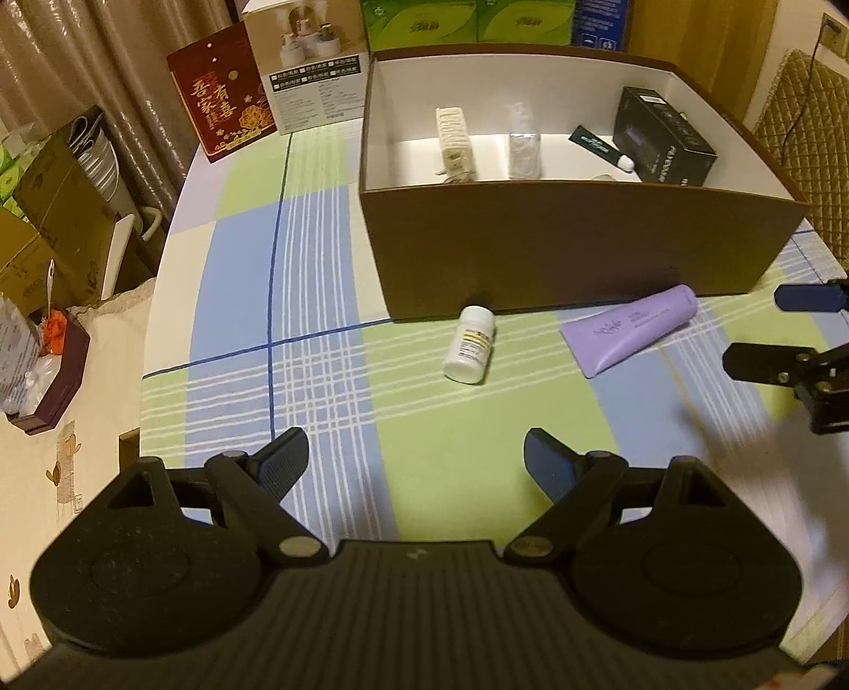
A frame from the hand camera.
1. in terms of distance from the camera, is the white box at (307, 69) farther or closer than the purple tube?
Farther
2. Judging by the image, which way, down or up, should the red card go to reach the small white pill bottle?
Down
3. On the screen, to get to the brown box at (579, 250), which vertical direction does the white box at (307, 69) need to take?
Down
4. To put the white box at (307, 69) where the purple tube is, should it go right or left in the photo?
Right
